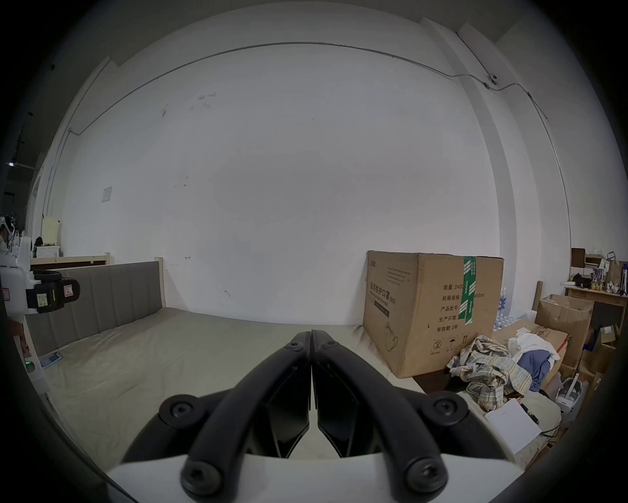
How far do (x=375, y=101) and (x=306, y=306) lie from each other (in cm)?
167.9

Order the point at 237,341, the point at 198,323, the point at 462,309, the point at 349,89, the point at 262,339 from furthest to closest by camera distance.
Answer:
1. the point at 349,89
2. the point at 198,323
3. the point at 262,339
4. the point at 237,341
5. the point at 462,309

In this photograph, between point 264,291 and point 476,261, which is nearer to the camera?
point 476,261

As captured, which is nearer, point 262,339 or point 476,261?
point 476,261

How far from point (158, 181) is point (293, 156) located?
1.183 m

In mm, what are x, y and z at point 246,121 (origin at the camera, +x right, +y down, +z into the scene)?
(-523, -1001, 1139)

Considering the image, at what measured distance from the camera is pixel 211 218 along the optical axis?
1152 millimetres

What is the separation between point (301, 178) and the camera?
3.786ft

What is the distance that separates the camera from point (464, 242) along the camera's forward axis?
117.1 cm

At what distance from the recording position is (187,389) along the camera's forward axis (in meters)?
0.414

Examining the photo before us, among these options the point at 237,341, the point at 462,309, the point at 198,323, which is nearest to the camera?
the point at 462,309

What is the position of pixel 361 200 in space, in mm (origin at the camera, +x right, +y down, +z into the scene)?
(308, -334, 1161)

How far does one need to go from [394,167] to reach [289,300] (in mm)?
1167

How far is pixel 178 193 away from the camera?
1.143 meters

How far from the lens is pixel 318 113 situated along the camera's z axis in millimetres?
1143

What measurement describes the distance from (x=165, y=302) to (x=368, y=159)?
1.884 m

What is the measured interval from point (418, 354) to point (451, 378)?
0.671 feet

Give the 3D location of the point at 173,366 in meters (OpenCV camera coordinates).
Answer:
(-0.560, 0.455, 0.505)

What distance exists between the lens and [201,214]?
1.150 m

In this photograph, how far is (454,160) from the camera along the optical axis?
3.780 ft

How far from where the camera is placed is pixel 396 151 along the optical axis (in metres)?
1.152

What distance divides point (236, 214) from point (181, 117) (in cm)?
123.1

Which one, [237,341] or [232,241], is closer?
[237,341]
